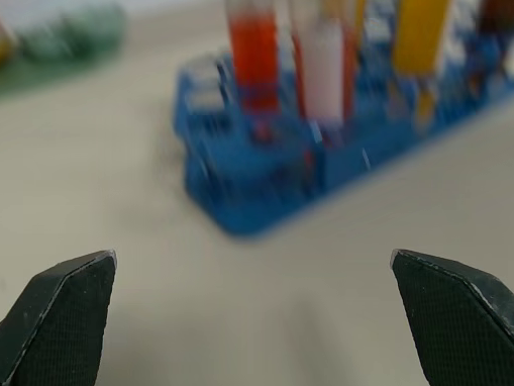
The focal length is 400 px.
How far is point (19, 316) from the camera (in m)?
0.066
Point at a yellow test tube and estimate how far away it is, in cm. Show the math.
Position in the image: (424, 5)
Opposite edges: (397, 27), (445, 33)
Apparent size = √((445 - 397)² + (33 - 27)²) = 48 px
Actual size ≈ 2.4 cm
Depth = focal length · actual size / apparent size = 400 · 2.4 / 48 = 20.0 cm
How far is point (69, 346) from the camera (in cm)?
7.1
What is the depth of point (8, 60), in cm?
50.0
